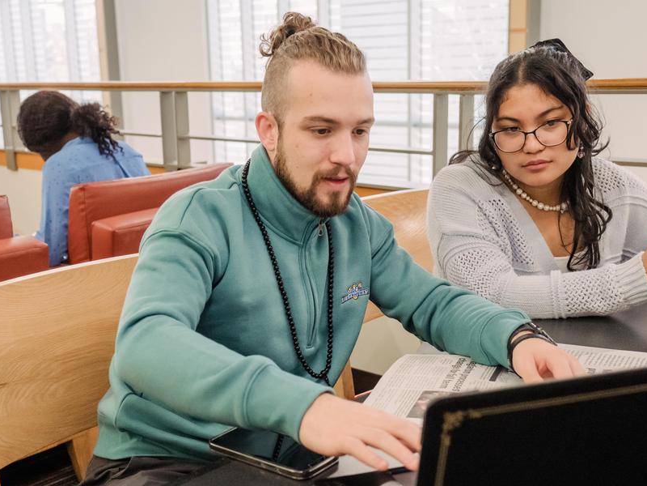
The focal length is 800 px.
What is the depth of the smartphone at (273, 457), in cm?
81.7
